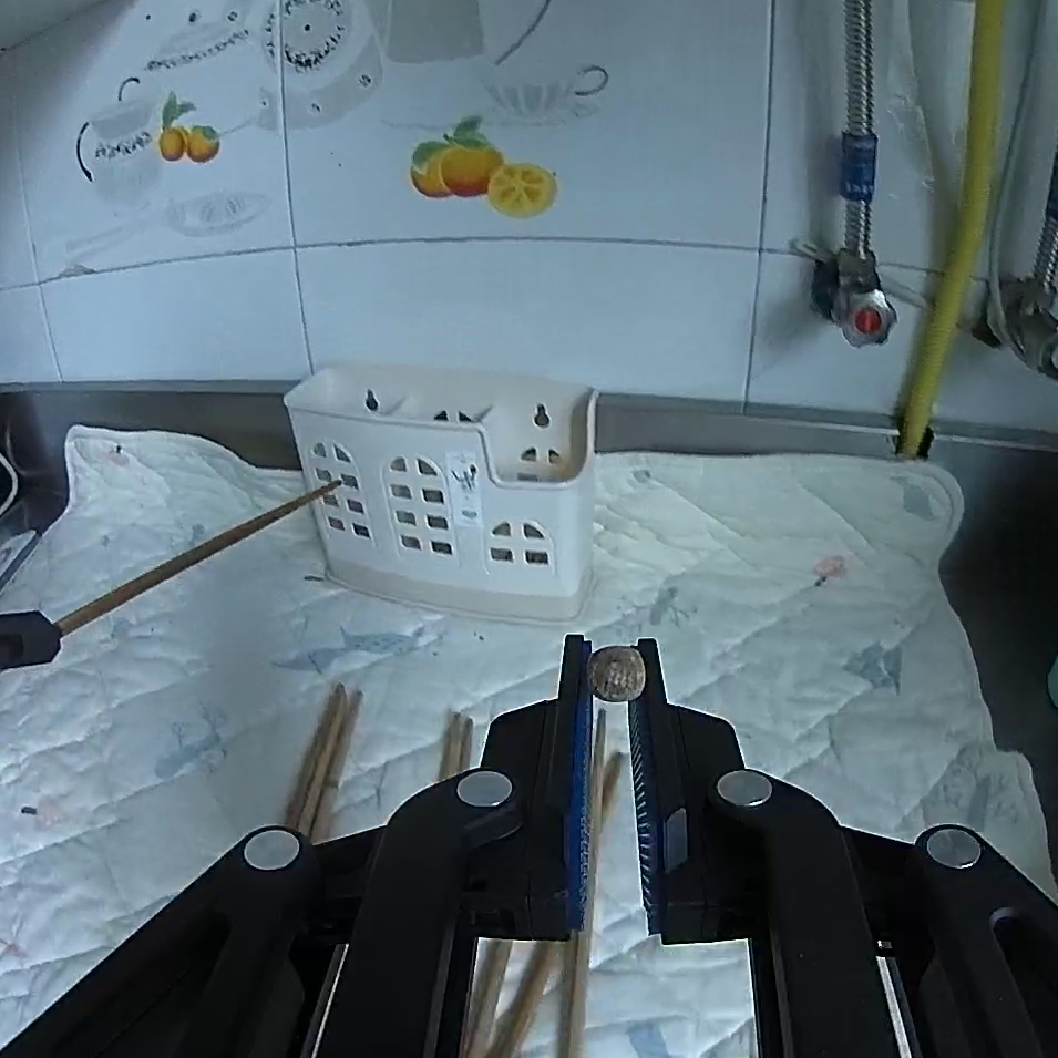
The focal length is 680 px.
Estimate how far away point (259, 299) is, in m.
0.472
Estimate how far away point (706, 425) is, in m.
0.460
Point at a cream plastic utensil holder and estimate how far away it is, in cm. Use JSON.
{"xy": [464, 500], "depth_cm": 39.6}
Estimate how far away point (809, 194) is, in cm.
38.9
